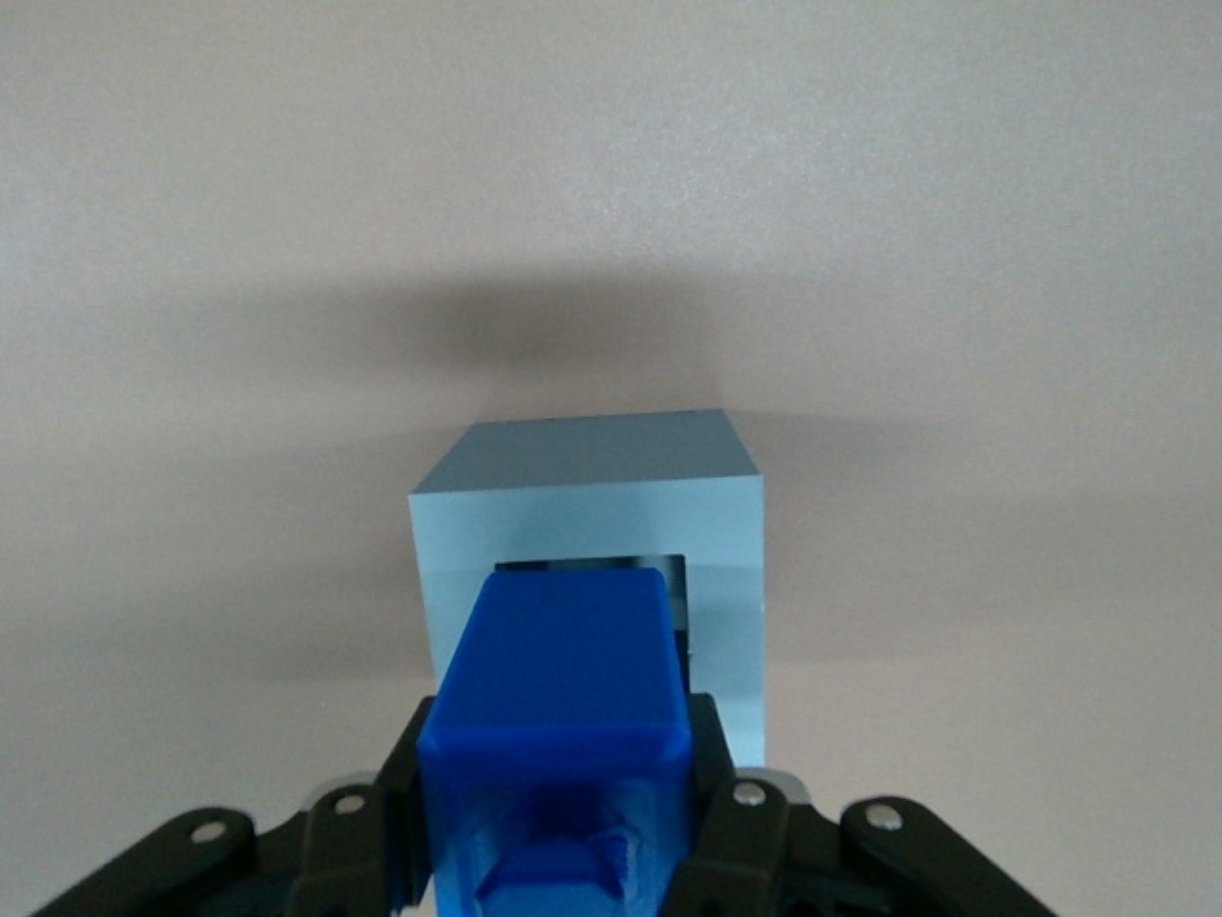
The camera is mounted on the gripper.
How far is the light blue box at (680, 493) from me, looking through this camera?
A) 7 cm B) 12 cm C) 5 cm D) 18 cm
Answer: D)
